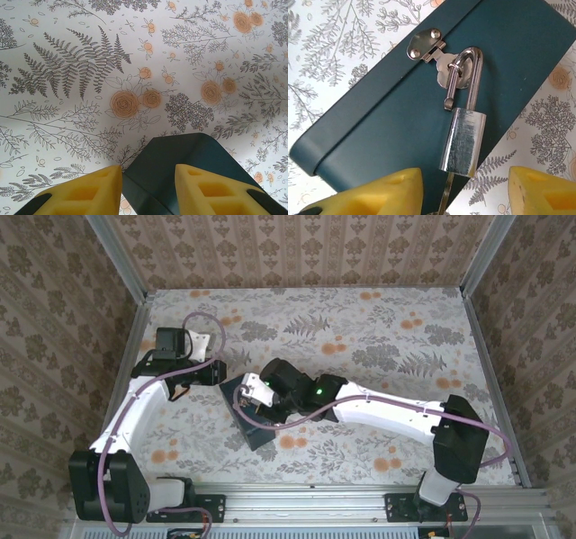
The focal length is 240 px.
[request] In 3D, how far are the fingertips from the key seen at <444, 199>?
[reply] 30 millimeters
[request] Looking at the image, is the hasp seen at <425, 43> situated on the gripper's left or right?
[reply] left
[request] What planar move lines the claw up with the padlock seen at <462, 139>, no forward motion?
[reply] left by 1 millimeter, up by 5 millimeters
